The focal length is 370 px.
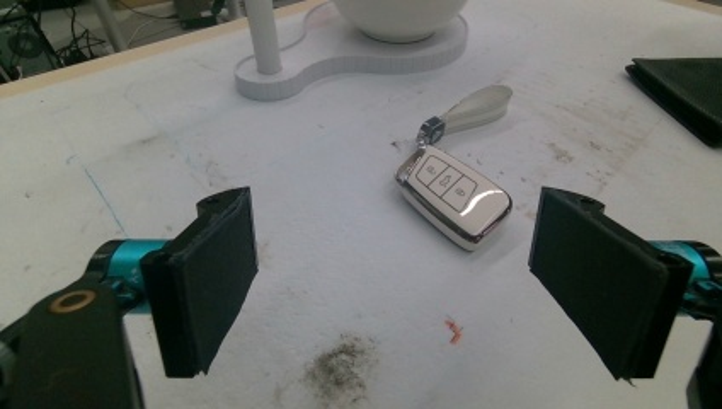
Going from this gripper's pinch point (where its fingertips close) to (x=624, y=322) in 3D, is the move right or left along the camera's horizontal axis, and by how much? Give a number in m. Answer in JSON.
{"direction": "right", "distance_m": 0.043}

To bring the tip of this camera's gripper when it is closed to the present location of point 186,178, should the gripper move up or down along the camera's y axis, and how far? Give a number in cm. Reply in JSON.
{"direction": "up", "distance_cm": 2.4}

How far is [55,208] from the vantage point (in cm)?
21.7

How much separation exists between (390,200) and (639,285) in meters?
0.162

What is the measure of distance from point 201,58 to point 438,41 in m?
0.225

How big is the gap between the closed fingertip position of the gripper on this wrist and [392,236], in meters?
0.095

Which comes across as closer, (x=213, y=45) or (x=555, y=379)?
(x=555, y=379)

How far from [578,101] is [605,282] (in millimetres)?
283

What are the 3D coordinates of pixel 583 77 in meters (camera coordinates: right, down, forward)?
(0.203, -0.116, 0.336)

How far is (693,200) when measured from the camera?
231 mm

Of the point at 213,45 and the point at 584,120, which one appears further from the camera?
the point at 213,45

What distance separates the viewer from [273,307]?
0.177m

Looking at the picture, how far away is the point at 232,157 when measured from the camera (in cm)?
25.1

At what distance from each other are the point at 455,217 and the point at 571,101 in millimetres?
191

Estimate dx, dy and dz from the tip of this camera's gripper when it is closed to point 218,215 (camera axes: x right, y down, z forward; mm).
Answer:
(-43, -5, -28)

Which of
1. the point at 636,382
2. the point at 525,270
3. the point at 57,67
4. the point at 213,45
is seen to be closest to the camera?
the point at 636,382

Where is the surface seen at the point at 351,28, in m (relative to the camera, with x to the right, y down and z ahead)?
(-0.010, -0.175, 0.365)

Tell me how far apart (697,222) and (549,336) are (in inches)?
5.28

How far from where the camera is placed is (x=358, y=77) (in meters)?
0.328

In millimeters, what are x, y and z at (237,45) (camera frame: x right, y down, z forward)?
(-123, -159, 367)

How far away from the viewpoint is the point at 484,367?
15.9 centimetres

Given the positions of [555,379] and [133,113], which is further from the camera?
[133,113]

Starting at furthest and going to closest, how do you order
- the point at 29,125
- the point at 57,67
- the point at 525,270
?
1. the point at 57,67
2. the point at 29,125
3. the point at 525,270

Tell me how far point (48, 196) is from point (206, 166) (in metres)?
0.093

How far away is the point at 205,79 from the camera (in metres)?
0.322

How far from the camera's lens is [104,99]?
29.7 cm

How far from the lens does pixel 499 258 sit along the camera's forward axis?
0.198m
